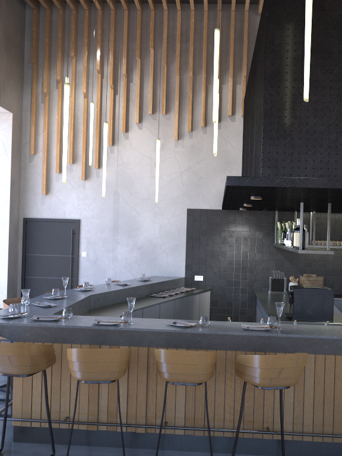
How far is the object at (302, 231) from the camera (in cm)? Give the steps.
Endpoints: (302, 218), (299, 249)
Actual size ~ 38.2 cm
Apparent size = sqrt((302 - 299)**2 + (249 - 218)**2) = 31 px
Focal length ~ 530 px
Depth = focal length * actual size / apparent size = 530 * 38.2 / 31 = 653.1 cm
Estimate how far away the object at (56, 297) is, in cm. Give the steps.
Endpoints: (43, 297), (67, 296)
Actual size ~ 27.9 cm
Apparent size = sqrt((67 - 43)**2 + (297 - 296)**2) = 24 px
Depth = focal length * actual size / apparent size = 530 * 27.9 / 24 = 616.1 cm
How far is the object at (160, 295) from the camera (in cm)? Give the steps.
Endpoints: (150, 295), (169, 296)
Actual size ~ 27.5 cm
Apparent size = sqrt((169 - 150)**2 + (296 - 295)**2) = 19 px
Depth = focal length * actual size / apparent size = 530 * 27.5 / 19 = 767.1 cm
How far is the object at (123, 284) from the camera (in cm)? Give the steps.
Endpoints: (114, 283), (129, 284)
Actual size ~ 21.0 cm
Apparent size = sqrt((129 - 114)**2 + (284 - 283)**2) = 15 px
Depth = focal length * actual size / apparent size = 530 * 21.0 / 15 = 742.0 cm
